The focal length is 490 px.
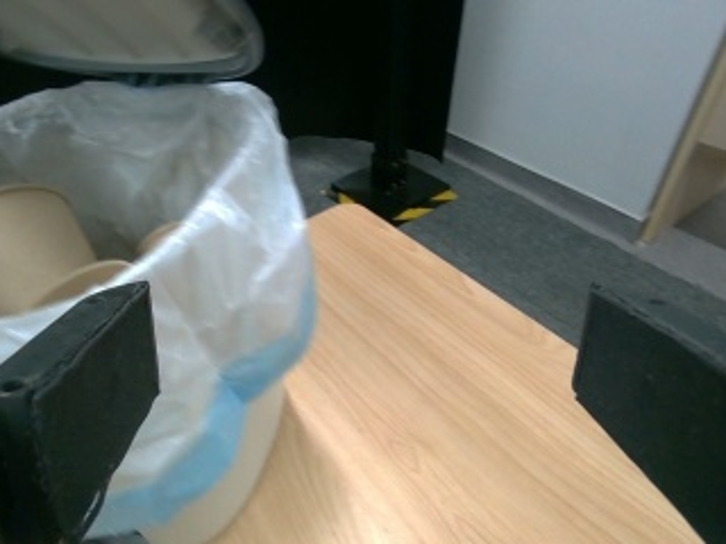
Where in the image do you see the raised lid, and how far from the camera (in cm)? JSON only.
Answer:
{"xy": [105, 35], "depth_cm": 26.7}

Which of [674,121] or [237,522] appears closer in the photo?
[237,522]

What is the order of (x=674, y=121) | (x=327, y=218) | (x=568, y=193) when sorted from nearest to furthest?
1. (x=327, y=218)
2. (x=674, y=121)
3. (x=568, y=193)

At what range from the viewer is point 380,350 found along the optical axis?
45.2 cm

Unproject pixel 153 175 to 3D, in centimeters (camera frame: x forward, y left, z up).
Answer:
(31.4, 13.8, 6.4)

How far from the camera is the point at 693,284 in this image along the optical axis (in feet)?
4.431

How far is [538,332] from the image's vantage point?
18.29 inches

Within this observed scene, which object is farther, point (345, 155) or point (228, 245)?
point (345, 155)

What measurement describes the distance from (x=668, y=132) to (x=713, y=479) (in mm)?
1472

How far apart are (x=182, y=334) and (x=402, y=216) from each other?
1.453 metres

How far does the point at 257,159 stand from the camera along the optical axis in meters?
0.238

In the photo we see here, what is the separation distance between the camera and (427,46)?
1.422 meters

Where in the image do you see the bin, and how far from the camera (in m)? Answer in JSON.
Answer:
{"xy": [237, 286], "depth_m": 0.210}

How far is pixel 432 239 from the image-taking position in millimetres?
1528

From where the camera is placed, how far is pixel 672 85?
1.241 m

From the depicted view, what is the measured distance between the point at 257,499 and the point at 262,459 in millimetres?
29

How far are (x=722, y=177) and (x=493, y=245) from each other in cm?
73.7

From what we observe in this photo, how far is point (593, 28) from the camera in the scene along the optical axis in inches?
51.69

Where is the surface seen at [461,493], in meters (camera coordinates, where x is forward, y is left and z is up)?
(0.354, -0.069, -0.157)
